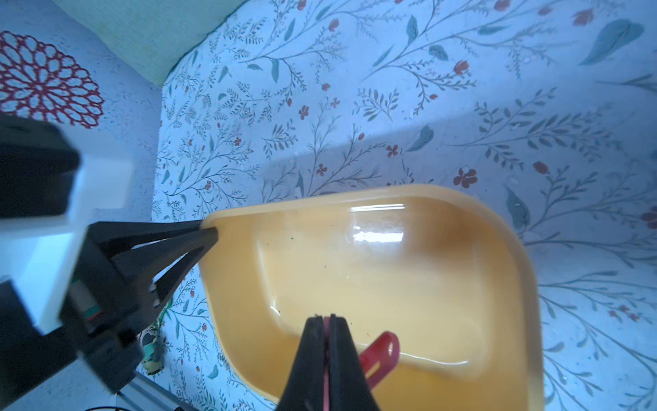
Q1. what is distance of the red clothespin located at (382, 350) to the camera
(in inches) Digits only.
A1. 4.4

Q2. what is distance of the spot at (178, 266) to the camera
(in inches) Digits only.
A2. 7.4

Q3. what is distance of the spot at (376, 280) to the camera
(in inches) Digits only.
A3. 8.5

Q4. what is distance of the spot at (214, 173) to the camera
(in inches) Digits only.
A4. 15.0

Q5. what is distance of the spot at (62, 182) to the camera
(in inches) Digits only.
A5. 3.8

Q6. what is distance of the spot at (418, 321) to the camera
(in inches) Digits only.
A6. 7.7

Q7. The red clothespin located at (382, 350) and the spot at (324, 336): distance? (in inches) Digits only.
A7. 1.8

